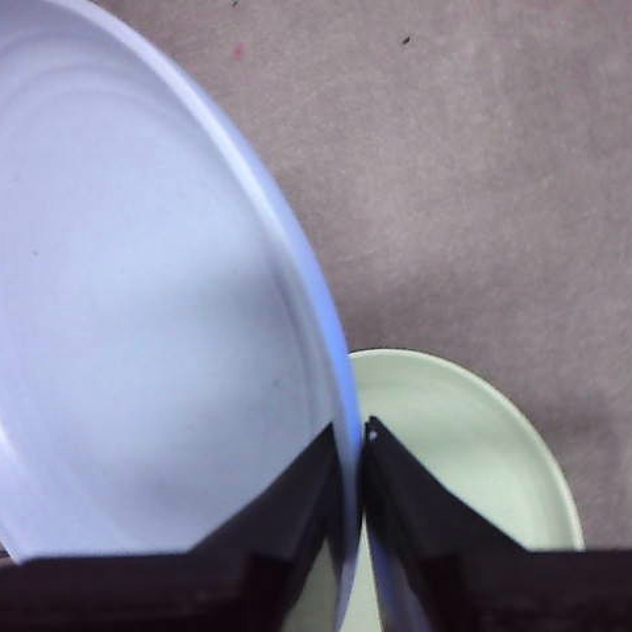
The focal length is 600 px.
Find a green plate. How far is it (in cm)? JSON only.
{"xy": [452, 420], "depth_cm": 31.9}
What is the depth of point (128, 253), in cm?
15.4
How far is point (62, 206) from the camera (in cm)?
16.0
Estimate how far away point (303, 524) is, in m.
0.085
